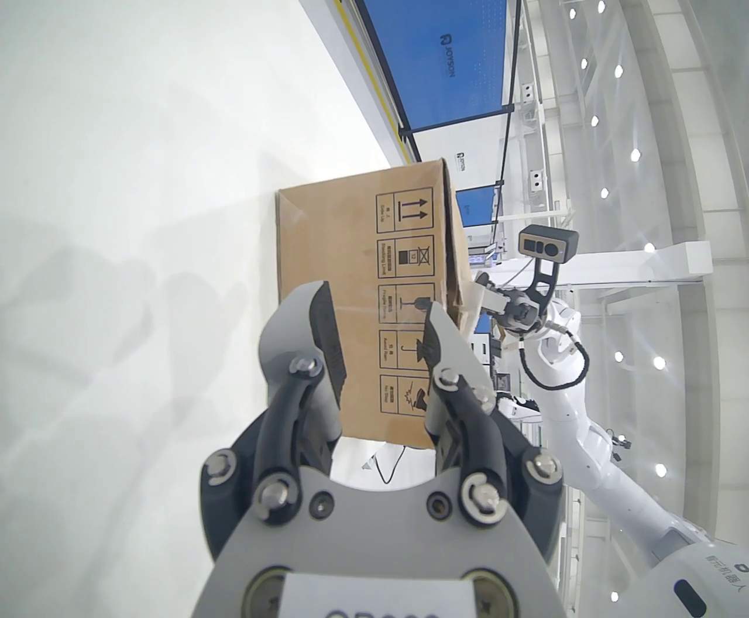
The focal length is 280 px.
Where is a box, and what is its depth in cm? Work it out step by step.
Pixel: (363, 282)
Opposite edges: (355, 175), (406, 445)
Apparent span = sqrt((406 - 355)^2 + (445 - 175)^2) = 275 px
True span: about 23.2 cm
Depth = focal length * true span / apparent span = 280 * 23.2 / 275 = 23.6 cm
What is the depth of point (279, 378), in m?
0.085
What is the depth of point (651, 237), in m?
4.908
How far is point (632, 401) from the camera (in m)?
5.681
